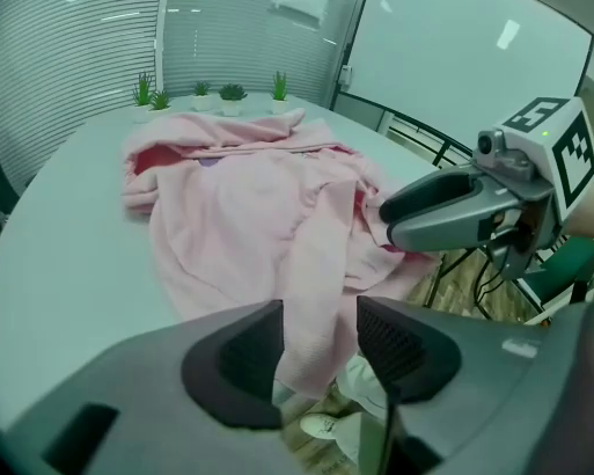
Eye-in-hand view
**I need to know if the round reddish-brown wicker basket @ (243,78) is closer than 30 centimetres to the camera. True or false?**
not in the image

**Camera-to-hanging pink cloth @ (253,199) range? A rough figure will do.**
about 17 centimetres

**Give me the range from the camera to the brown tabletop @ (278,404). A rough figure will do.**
not visible

